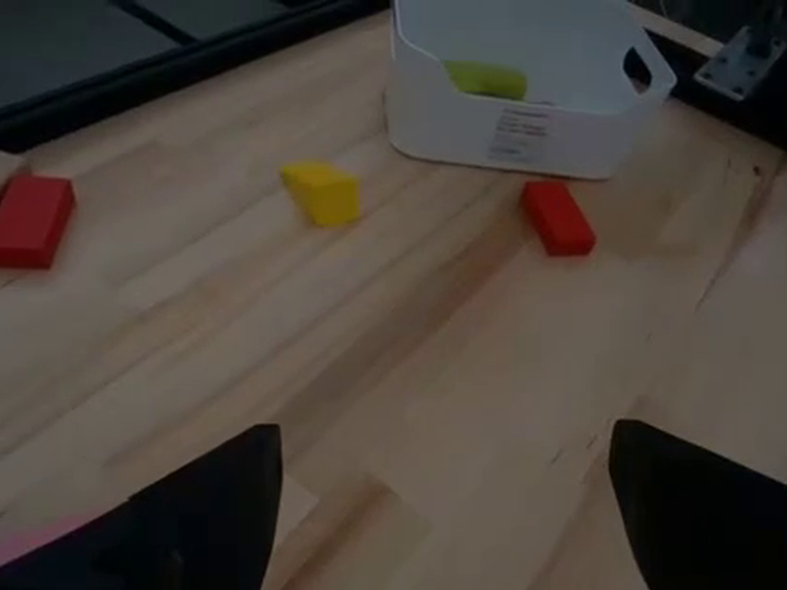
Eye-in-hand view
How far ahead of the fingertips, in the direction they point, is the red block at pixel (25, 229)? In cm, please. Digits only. 22.7
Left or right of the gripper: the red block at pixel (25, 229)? left
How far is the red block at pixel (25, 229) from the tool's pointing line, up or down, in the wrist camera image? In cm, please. up: 0.4
